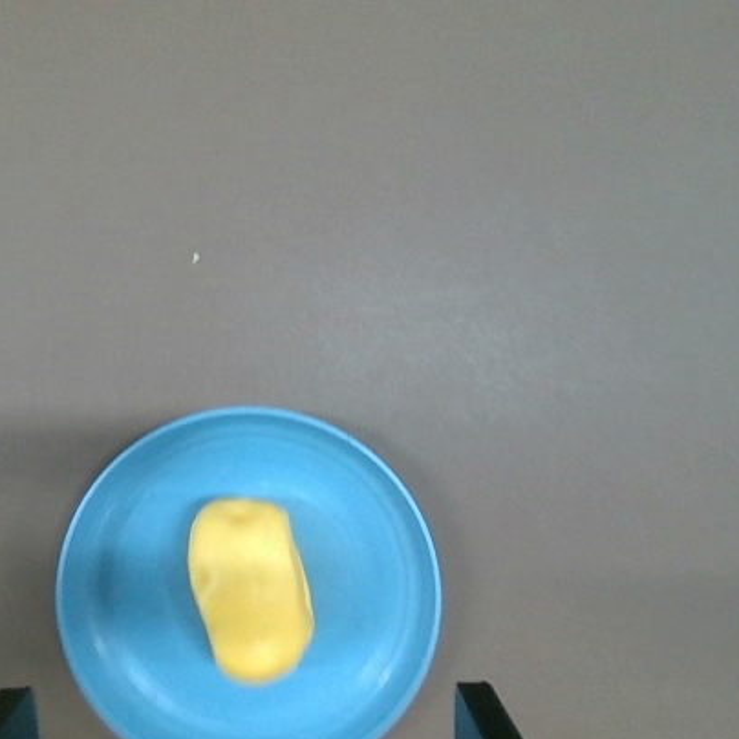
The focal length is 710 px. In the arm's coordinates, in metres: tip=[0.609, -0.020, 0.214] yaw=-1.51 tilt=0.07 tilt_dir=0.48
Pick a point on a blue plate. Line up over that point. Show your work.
Blue plate: pixel (136, 648)
Spot straight below the gripper: (277, 549)
Gap right in the picture ≈ -0.078 m
Gap up in the picture ≈ -0.061 m
Picture right, in the arm's axes = (cos(yaw), sin(yaw)) = (cos(-1.51), sin(-1.51)) = (0.061, -0.998)
Picture up, in the arm's axes = (-sin(yaw), cos(yaw)) = (0.998, 0.061)
Move = gap right × picture right + gap up × picture up = -0.078 × (0.061, -0.998) + (-0.061) × (0.998, 0.061) = (-0.066, 0.074) m
Goal = tip + move = (0.609, -0.020) + (-0.066, 0.074) = (0.543, 0.054) m
Length of the move = √((-0.066)² + 0.074²) = 0.099 m
Already lined up (within 0.02 m)? 0.099 ≥ 0.02, so no
